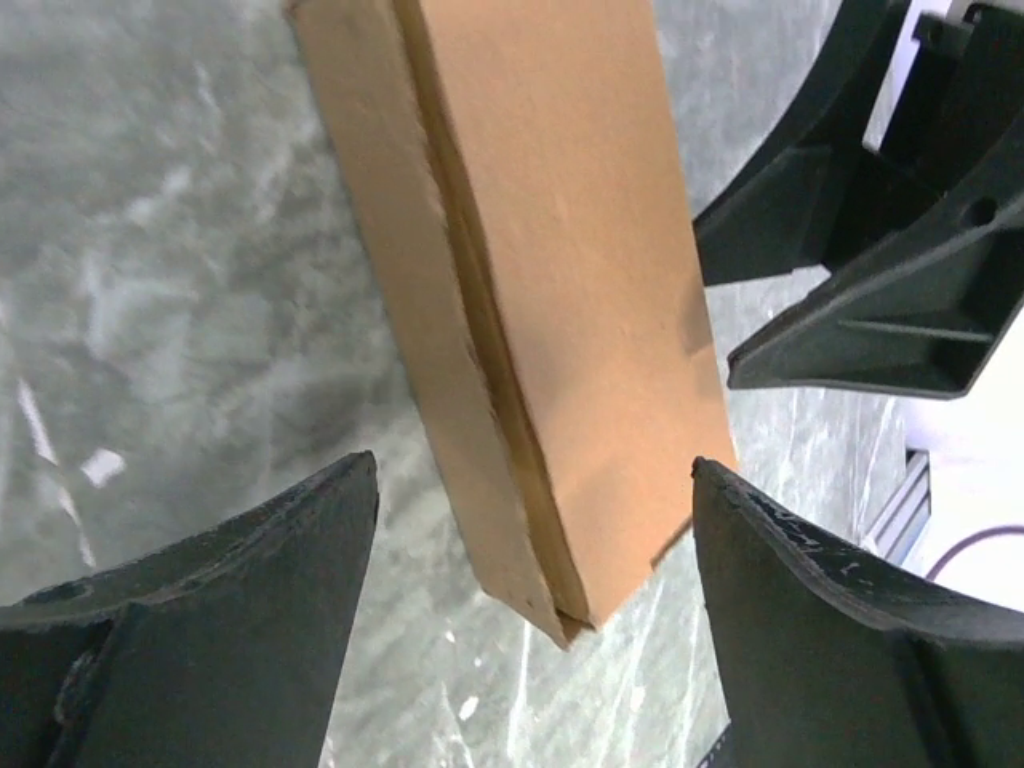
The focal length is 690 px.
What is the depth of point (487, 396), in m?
0.18
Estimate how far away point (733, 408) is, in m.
0.37
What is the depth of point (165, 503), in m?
0.16
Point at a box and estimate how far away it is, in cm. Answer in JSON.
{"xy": [495, 108], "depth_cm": 15.9}
